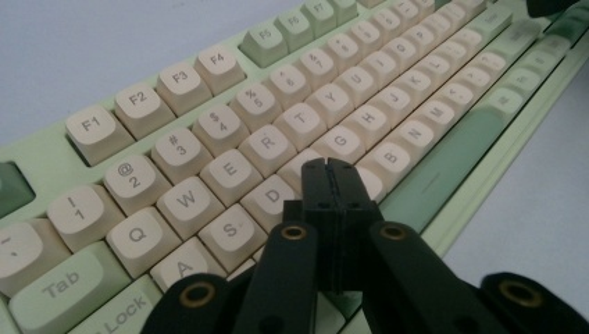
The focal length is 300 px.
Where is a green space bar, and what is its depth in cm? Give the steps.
Location: (411, 205)
Edge pixels: (427, 153), (459, 183)
Apparent size = √((459 - 427)² + (183 - 153)²) = 44 px
True size ≈ 1.8 cm
Distance from the camera = focal length × true size / apparent size = 300 × 1.8 / 44 = 12.3 cm
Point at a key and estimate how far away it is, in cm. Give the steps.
Location: (142, 240)
Edge pixels: (125, 220), (157, 260)
Apparent size = √((157 - 125)² + (260 - 220)²) = 51 px
True size ≈ 1.7 cm
Distance from the camera = focal length × true size / apparent size = 300 × 1.7 / 51 = 10.0 cm
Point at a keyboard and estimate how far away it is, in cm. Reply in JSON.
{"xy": [410, 86], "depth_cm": 14.7}
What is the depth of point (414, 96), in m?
0.147
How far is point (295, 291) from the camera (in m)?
0.051
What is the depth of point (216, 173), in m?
0.112
